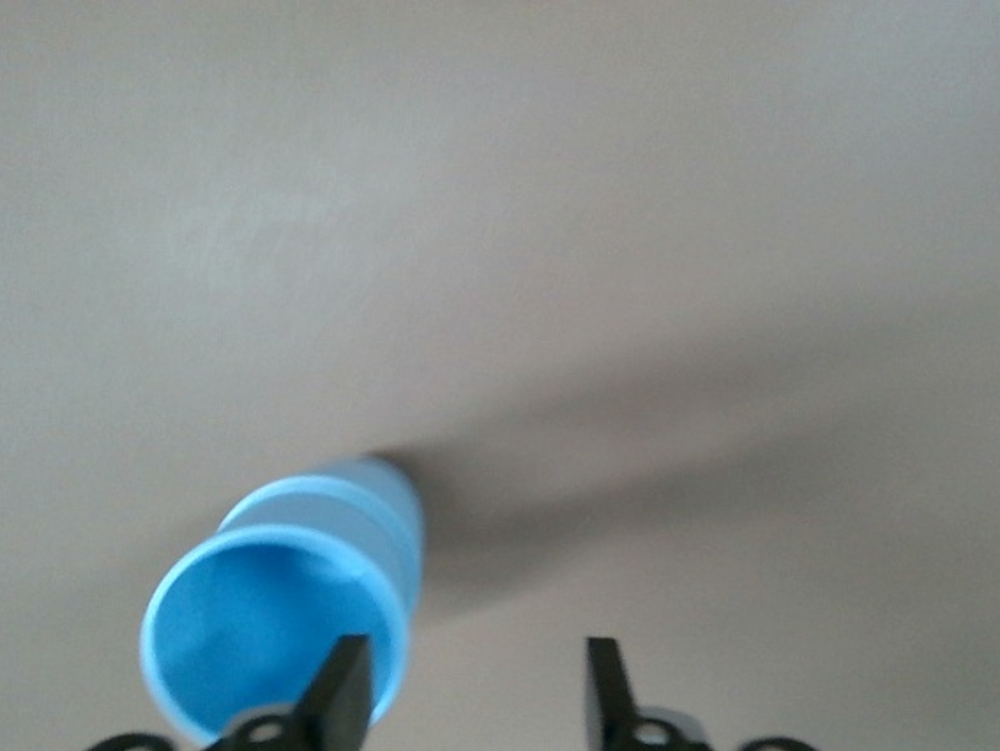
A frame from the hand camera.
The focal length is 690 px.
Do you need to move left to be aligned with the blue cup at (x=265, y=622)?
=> Yes
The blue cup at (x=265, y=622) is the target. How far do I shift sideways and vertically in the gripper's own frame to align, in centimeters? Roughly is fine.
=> Move the gripper 10 cm to the left and 4 cm down.
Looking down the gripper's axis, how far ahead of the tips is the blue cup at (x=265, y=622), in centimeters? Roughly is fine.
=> The blue cup at (x=265, y=622): 12 cm.
